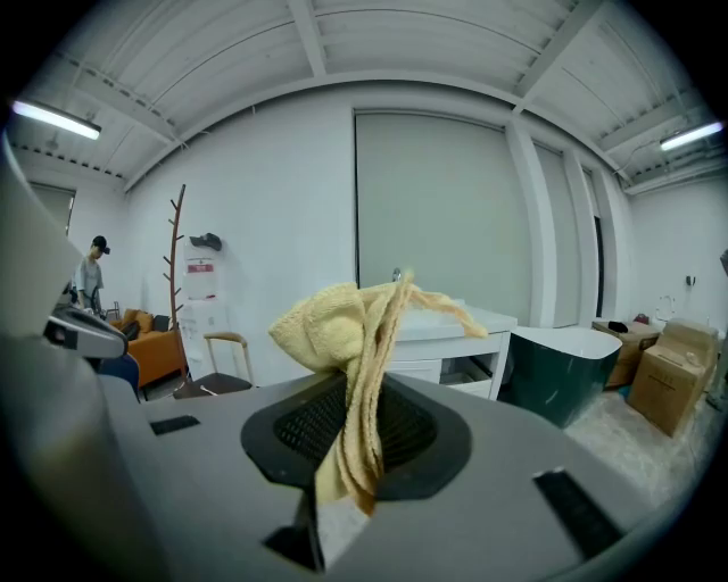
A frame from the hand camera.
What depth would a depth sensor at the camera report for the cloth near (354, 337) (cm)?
9.6 cm

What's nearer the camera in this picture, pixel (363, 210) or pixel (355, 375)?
Pixel (355, 375)

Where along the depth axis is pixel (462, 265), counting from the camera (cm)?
125.6 cm

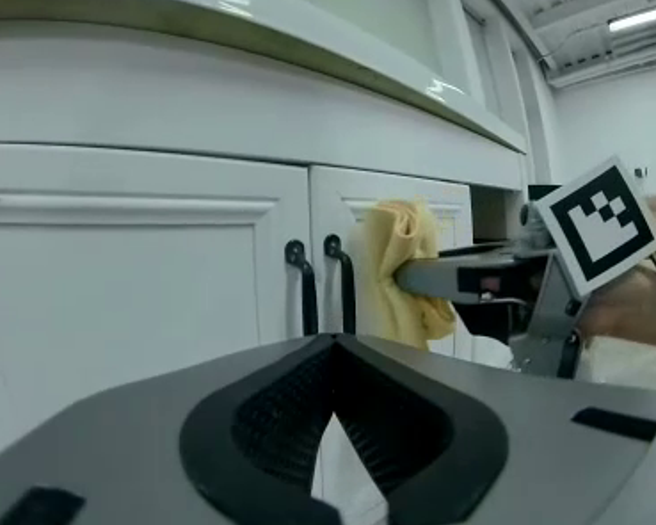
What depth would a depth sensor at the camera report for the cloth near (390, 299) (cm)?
24.0 cm

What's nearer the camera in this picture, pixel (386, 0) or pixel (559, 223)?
Pixel (559, 223)

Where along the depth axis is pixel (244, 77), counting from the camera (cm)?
17.5 cm

